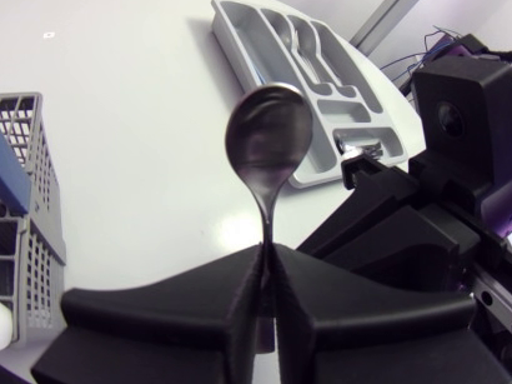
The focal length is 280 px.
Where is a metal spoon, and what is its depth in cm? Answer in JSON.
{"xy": [270, 125], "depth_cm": 10.3}
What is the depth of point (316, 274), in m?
0.066
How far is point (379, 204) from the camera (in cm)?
12.7
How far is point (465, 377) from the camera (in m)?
0.026
